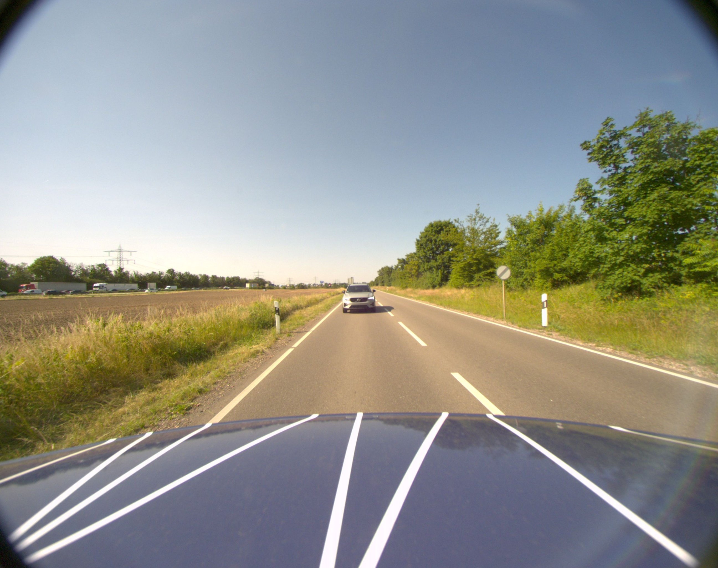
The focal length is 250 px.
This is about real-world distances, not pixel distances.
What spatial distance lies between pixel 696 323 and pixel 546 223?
31.1ft

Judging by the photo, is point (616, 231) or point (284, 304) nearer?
point (616, 231)

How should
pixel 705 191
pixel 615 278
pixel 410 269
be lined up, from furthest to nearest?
1. pixel 410 269
2. pixel 615 278
3. pixel 705 191

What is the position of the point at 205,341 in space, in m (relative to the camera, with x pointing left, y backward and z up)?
(4.32, -7.06, -1.54)

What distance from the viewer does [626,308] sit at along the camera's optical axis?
8.18 m

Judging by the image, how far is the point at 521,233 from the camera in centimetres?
1579

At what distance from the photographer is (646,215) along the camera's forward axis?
771 centimetres

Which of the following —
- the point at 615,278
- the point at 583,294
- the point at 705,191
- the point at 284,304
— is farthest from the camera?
the point at 284,304

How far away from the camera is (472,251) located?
2326 cm

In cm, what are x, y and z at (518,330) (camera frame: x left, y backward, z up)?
(-530, -842, -146)

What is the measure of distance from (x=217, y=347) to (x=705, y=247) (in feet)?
45.8

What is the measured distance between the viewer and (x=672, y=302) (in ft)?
24.4

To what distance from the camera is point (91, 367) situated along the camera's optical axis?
12.6 ft

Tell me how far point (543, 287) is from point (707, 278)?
18.5 ft

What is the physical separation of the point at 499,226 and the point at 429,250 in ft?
30.2

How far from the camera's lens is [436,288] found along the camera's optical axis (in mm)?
29789

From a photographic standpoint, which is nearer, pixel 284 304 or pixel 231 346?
pixel 231 346

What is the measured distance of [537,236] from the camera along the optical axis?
1409cm

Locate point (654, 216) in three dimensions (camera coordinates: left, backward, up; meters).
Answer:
(-8.82, -7.56, 2.10)

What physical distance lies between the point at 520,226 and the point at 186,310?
81.1 feet

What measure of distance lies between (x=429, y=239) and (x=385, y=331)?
911 inches

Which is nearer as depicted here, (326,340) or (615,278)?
(326,340)

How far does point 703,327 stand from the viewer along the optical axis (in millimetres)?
5053
